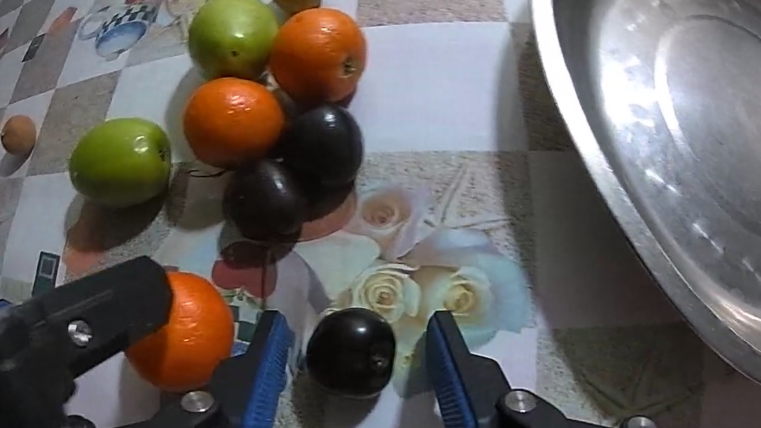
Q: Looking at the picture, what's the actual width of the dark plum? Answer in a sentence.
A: A gripper closing on the dark plum needs an opening of about 2.6 centimetres.
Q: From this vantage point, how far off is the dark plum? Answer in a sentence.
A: The camera sees the dark plum at a depth of 11.5 centimetres.
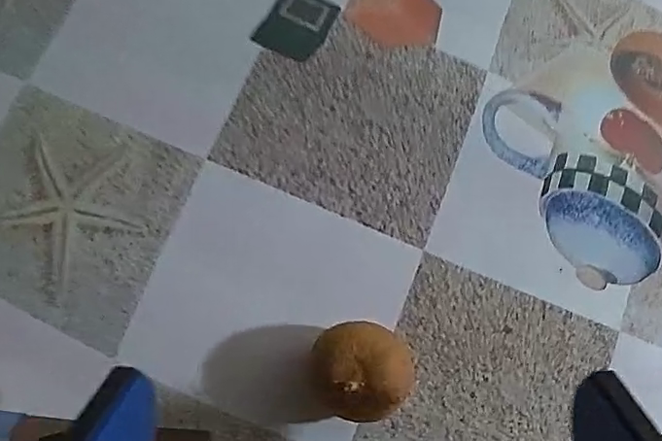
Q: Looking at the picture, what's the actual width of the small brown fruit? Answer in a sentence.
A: A gripper closing on the small brown fruit needs an opening of about 2.5 centimetres.
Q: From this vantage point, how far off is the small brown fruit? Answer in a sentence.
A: The camera sees the small brown fruit at a depth of 13.6 centimetres.
